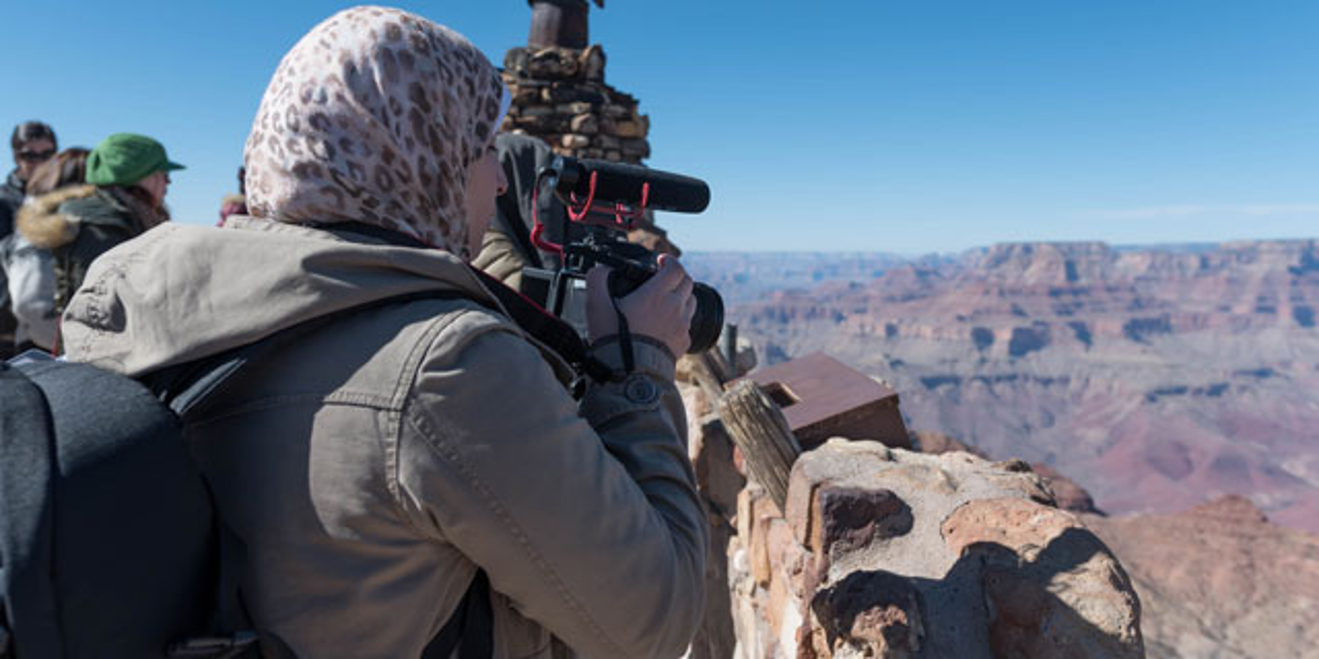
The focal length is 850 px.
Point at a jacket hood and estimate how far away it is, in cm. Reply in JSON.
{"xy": [235, 287], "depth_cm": 67.2}
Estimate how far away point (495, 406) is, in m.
0.66
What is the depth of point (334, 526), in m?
0.67
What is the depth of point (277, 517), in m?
0.69
